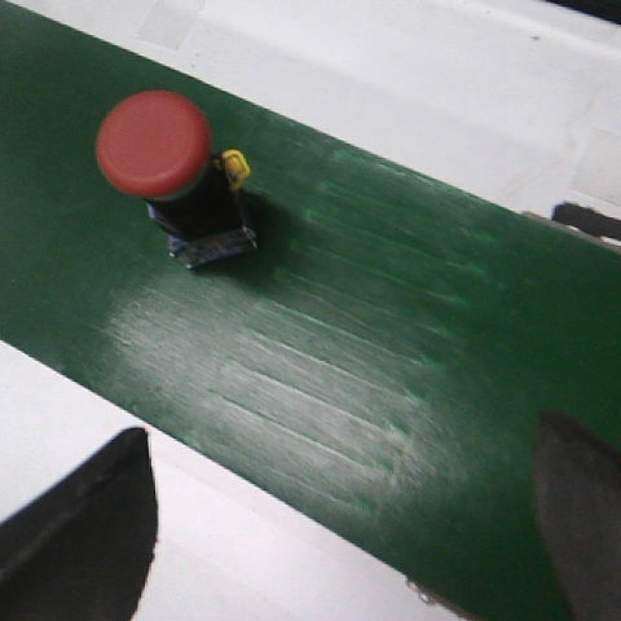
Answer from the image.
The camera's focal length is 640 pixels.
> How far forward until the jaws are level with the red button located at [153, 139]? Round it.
Close to 10 cm.
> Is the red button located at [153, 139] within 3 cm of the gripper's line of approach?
No
